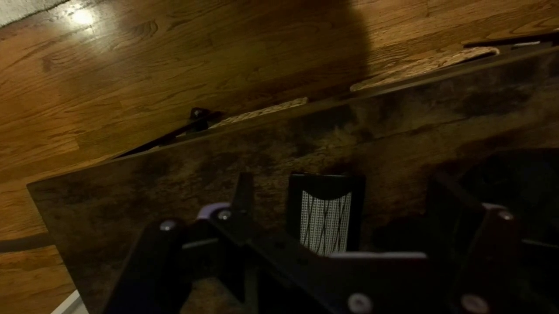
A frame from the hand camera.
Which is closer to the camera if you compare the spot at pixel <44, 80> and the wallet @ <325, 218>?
The wallet @ <325, 218> is closer.
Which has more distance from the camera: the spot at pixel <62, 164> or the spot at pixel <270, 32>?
That would be the spot at pixel <62, 164>.
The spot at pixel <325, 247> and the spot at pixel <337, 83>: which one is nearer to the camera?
the spot at pixel <325, 247>
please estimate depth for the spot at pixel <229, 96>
I'd estimate 45.8 inches.
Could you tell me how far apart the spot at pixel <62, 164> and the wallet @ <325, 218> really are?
About 52.8 inches.
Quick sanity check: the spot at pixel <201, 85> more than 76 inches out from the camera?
No
